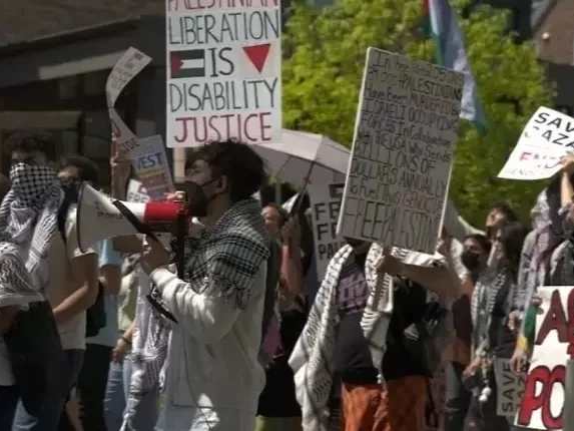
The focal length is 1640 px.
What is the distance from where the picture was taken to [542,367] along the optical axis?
778 centimetres

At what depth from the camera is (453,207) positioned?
1429cm

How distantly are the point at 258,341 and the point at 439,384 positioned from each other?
2.67m

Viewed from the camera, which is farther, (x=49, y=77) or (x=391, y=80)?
(x=49, y=77)

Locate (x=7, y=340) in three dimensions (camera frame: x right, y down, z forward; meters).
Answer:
(-1.15, 0.51, 6.73)

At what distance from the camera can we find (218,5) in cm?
975

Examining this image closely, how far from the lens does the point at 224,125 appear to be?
374 inches

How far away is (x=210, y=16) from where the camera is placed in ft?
32.0

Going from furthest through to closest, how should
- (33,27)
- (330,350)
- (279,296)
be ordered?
(33,27)
(279,296)
(330,350)

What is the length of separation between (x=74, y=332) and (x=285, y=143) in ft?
13.7

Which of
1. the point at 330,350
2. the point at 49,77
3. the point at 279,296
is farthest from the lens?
the point at 49,77

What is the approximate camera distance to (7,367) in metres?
6.82

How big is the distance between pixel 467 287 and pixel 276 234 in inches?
137

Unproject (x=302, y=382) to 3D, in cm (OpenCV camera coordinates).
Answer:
(8, 89, 875)

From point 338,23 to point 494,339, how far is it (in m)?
19.5

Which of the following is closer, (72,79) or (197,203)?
(197,203)

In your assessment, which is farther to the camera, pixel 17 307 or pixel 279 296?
pixel 279 296

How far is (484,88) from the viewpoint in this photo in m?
30.9

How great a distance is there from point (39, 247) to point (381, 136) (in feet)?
6.38

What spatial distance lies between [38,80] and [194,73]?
20183mm

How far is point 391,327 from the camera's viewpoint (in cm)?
825

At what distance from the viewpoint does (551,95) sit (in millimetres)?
33926

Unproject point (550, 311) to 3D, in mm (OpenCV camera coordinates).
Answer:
(1257, 457, 7810)
